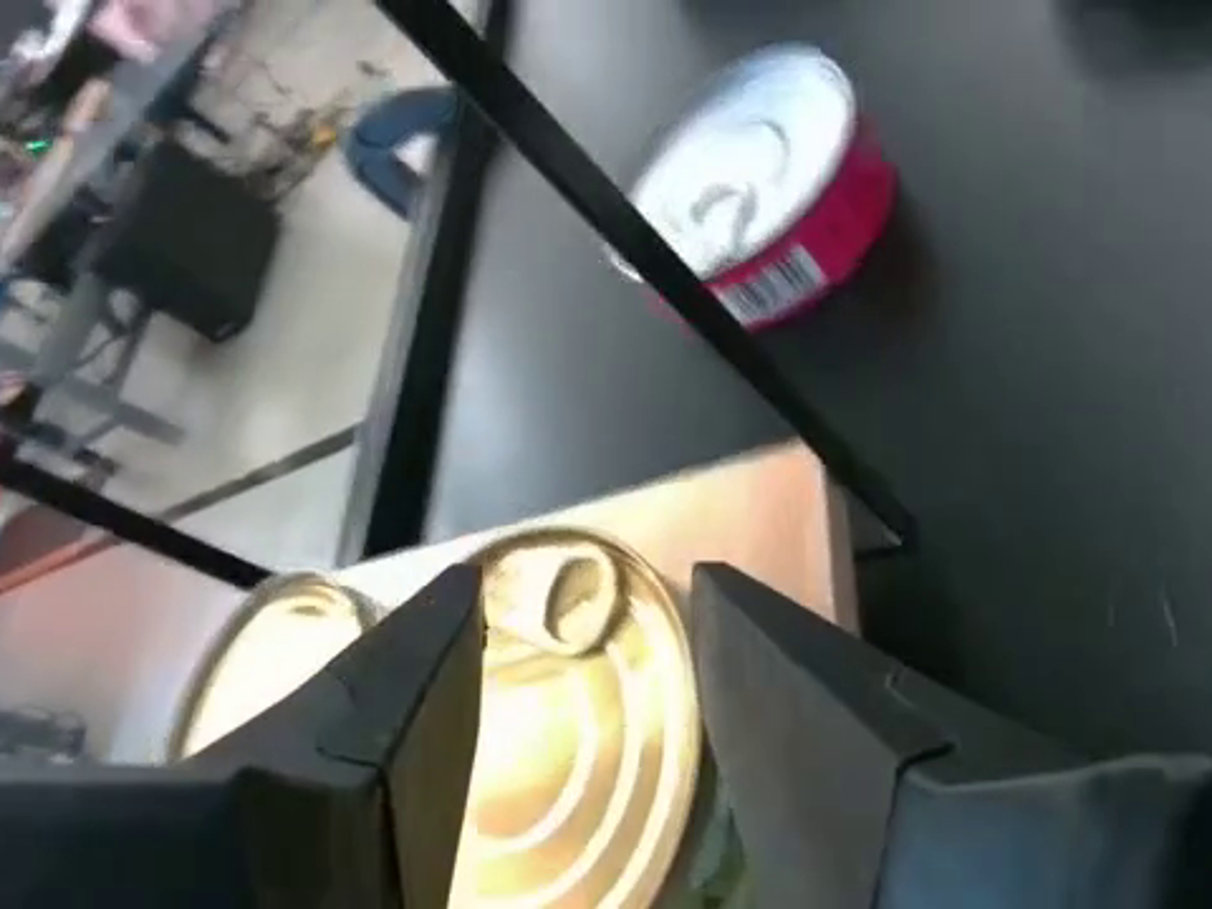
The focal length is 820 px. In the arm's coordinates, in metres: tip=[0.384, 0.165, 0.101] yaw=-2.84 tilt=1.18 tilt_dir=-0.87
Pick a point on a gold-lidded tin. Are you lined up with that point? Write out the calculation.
Gold-lidded tin: pixel (556, 683)
Spot straight below the gripper: (926, 785)
Gap right in the picture ≈ -0.034 m
Gap up in the picture ≈ 0.008 m
Picture right, in the arm's axes = (cos(yaw), sin(yaw)) = (cos(-2.84), sin(-2.84)) = (-0.955, -0.297)
Picture up, in the arm's axes = (-sin(yaw), cos(yaw)) = (0.297, -0.955)
Move = gap right × picture right + gap up × picture up = -0.034 × (-0.955, -0.297) + 0.008 × (0.297, -0.955) = (0.035, 0.002) m
New position = tip + move = (0.384, 0.165) + (0.035, 0.002) = (0.419, 0.167) m
Length of the move = √(0.035² + 0.002²) = 0.035 m
Lined up (within 0.02 m)? 0.035 ≥ 0.02, so no
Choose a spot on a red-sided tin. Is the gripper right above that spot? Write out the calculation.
Red-sided tin: pixel (766, 195)
Spot straight below the gripper: (926, 785)
Gap right in the picture ≈ 0.017 m, ignoring height (the point only appears left of the landing spot because of the viewpoint)
Gap up in the picture ≈ 0.155 m
Picture right, in the arm's axes = (cos(yaw), sin(yaw)) = (cos(-2.84), sin(-2.84)) = (-0.955, -0.297)
Picture up, in the arm's axes = (-sin(yaw), cos(yaw)) = (0.297, -0.955)
Move = gap right × picture right + gap up × picture up = 0.017 × (-0.955, -0.297) + 0.155 × (0.297, -0.955) = (0.030, -0.153) m
New position = tip + move = (0.384, 0.165) + (0.030, -0.153) = (0.414, 0.012) m
Length of the move = √(0.030² + (-0.153)²) = 0.156 m
Lined up (within 0.02 m)? 0.156 ≥ 0.02, so no
